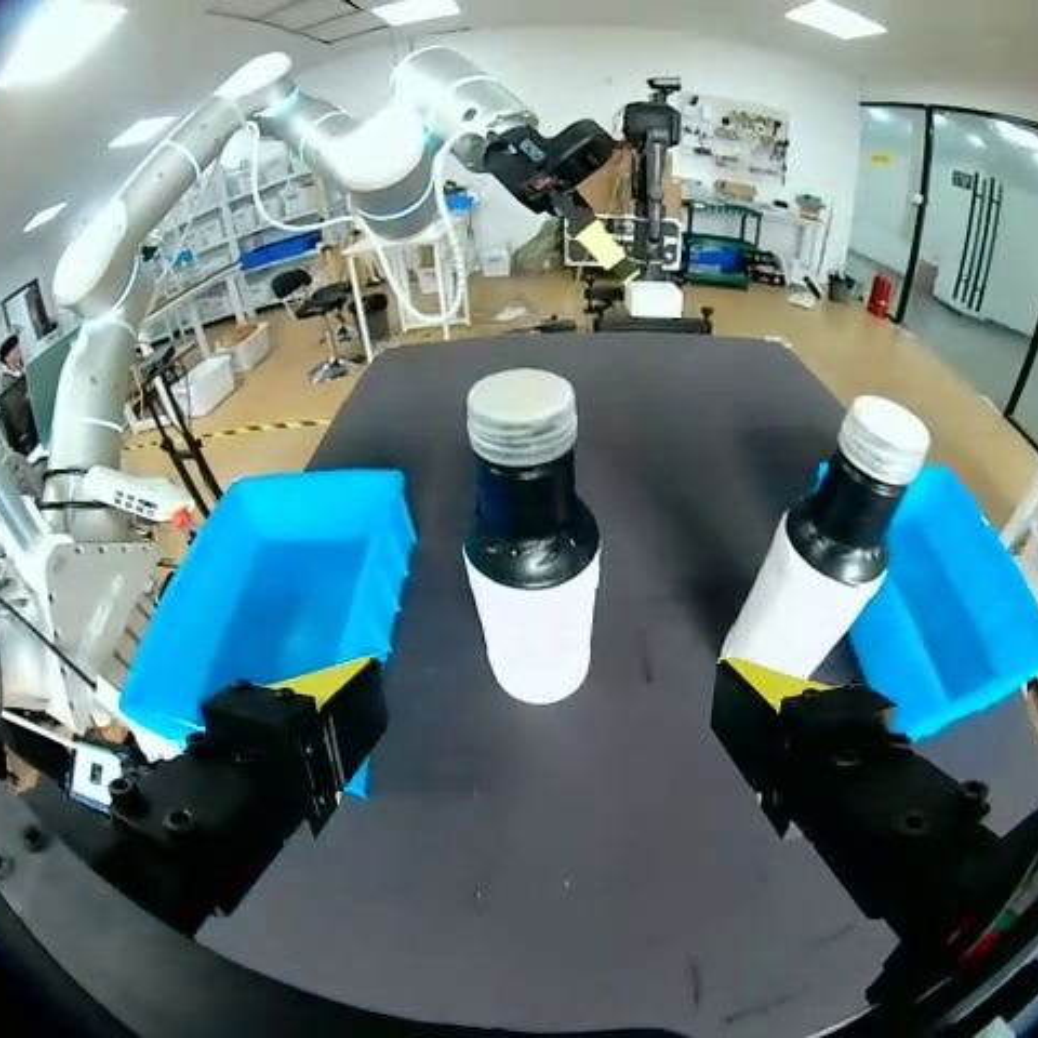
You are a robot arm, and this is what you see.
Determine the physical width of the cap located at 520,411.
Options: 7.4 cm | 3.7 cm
3.7 cm
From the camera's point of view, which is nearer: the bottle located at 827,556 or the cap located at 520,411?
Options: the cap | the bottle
the cap
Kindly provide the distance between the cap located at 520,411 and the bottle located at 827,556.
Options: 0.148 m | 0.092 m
0.148 m
